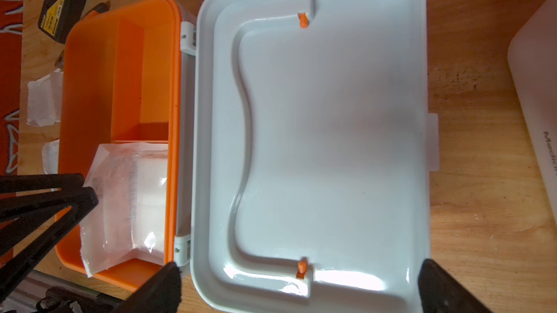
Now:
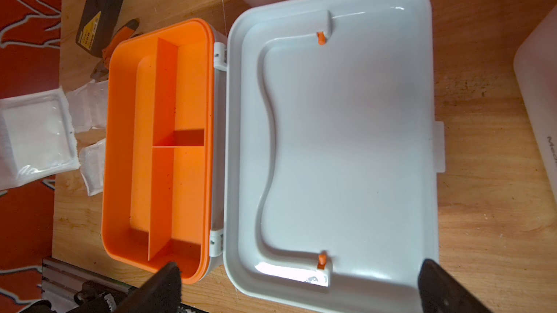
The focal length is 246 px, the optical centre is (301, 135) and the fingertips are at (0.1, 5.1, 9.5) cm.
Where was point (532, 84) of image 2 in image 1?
[528, 76]
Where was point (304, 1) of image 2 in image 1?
out of view
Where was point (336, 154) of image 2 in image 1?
[319, 150]
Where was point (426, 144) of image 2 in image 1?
[417, 139]
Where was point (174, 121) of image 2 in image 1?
[139, 112]
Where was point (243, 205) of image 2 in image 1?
[214, 207]
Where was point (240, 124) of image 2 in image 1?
[212, 116]
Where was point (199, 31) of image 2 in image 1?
[165, 10]
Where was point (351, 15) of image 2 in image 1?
out of view
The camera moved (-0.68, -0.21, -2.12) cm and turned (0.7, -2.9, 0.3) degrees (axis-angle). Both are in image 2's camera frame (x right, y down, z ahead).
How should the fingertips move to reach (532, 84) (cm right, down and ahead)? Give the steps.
In image 1: (528, 76)
Lens distortion: small
With the camera's turn undone = (528, 76) rotated by (-0.7, 2.9, -0.3) degrees = (551, 75)
Shift in x = 551 - 532 = 19 px
Pixels from centre = 551 - 301 = 250 px
Depth = (focal length * move right - pixels from centre * move ahead) / shift = (246 * (-0.68) - 250 * (-2.12)) / 19 = (-167.28 - (-530)) / 19 = 362.72 / 19 = 19.1 cm
Right of the camera ≈ 18.0 cm
Down from the camera ≈ -3.7 cm
From the fingertips = (right, down, depth) - fingertips = (18.0, -3.7, 19.1) - (0.1, 5.1, 9.5) = (17.9, -8.8, 9.6) cm
Between the fingers? no
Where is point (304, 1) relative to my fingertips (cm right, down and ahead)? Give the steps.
In image 1: out of view, so can't triangulate
Estimated depth ≈ 20.8 cm
Right of the camera ≈ 0.3 cm
Down from the camera ≈ -10.5 cm
From the fingertips = (right, down, depth) - fingertips = (0.3, -10.5, 20.8) - (0.1, 5.1, 9.5) = (0.2, -15.6, 11.3) cm
Between the fingers? no
